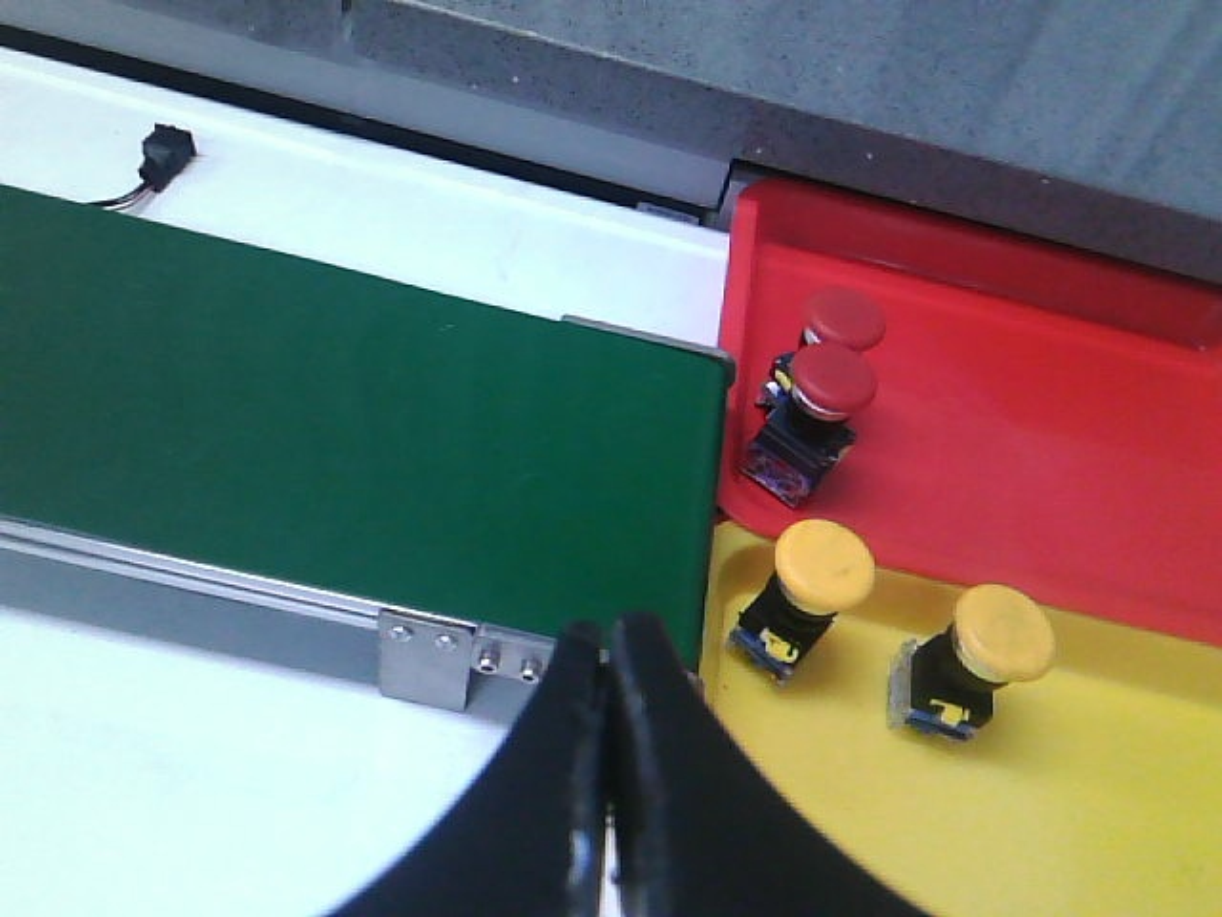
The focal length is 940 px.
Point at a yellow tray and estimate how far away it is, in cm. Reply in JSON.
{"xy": [1079, 807], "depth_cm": 38.6}
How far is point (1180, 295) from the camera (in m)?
0.551
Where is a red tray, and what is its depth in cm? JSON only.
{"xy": [1037, 453], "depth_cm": 50.3}
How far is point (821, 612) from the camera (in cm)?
34.7
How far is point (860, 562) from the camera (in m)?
0.351
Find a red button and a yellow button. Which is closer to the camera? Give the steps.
Red button: pixel (842, 316), depth ≈ 42.8 cm
Yellow button: pixel (1003, 631), depth ≈ 34.3 cm
Depths: 34.3 < 42.8
Closer to the camera: yellow button
